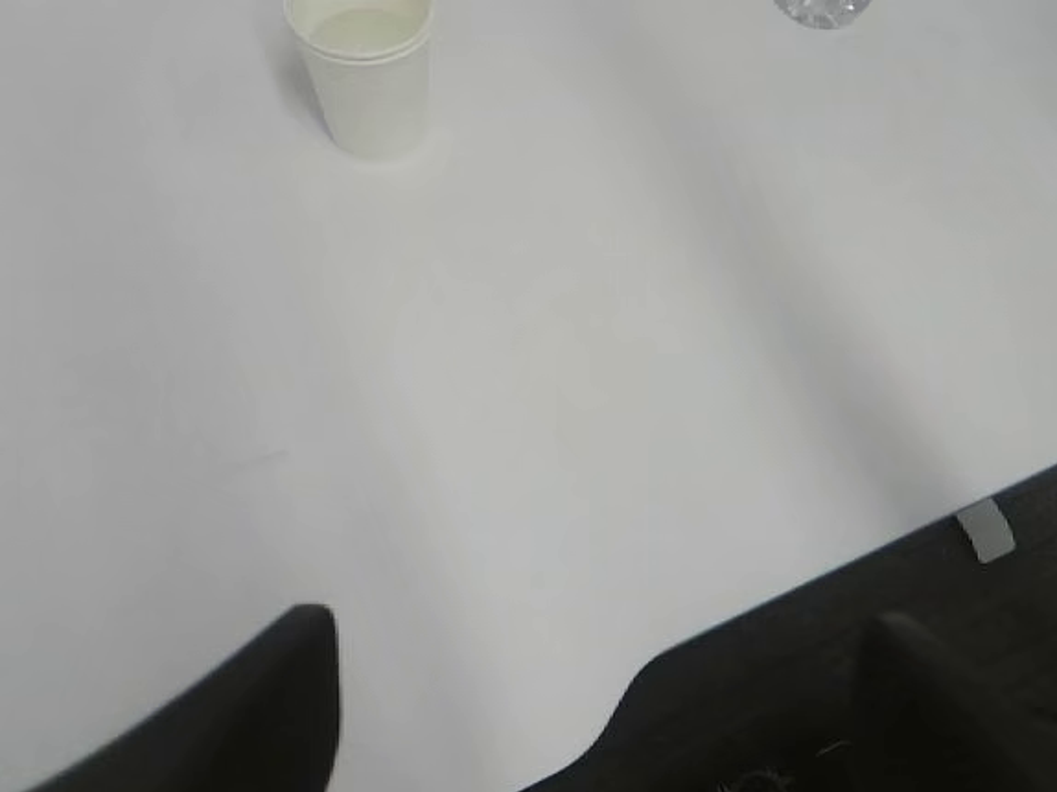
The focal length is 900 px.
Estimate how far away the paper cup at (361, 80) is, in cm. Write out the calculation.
True size ≈ 5.4 cm
Opposite edges: (310, 80), (428, 80)
Apparent size = 428 − 310 = 118 px
Depth = focal length × true size ÷ apparent size = 900 × 5.4 ÷ 118 = 41.2 cm
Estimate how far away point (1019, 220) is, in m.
0.510
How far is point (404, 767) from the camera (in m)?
0.356
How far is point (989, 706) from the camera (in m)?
0.090
